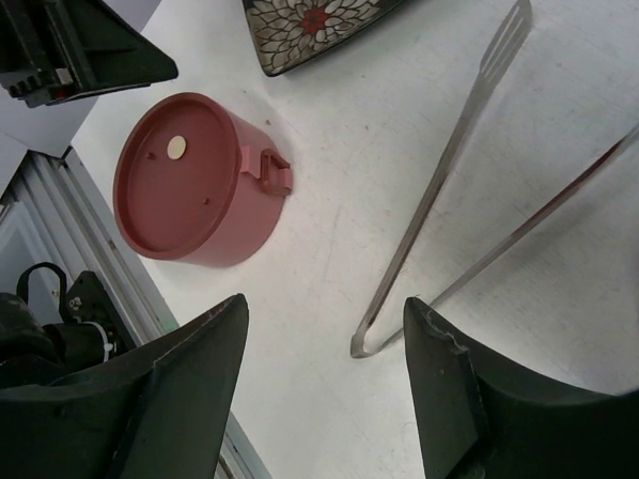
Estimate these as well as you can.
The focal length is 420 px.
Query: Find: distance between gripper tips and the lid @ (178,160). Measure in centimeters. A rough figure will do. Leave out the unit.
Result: 27
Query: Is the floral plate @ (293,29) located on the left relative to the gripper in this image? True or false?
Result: true
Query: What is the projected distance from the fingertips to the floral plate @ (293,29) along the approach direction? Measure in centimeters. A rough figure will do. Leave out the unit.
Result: 33
